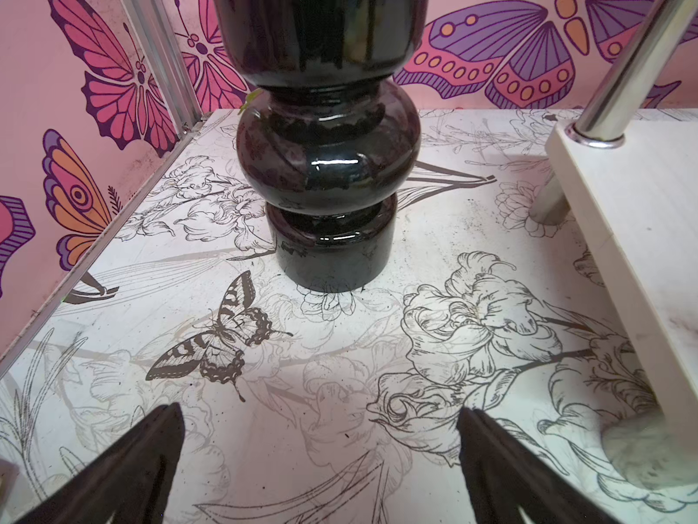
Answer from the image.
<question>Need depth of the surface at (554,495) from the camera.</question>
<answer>Around 6.6 cm</answer>
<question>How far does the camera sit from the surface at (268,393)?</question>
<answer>Around 16.9 cm</answer>
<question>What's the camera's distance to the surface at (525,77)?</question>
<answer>Around 36.9 cm</answer>
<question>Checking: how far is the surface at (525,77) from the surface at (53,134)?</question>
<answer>Around 52.0 cm</answer>
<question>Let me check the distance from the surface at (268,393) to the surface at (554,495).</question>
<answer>Around 13.9 cm</answer>
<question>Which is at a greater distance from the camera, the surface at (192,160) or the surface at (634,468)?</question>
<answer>The surface at (192,160)</answer>
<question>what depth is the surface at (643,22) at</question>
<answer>Around 16.1 cm</answer>
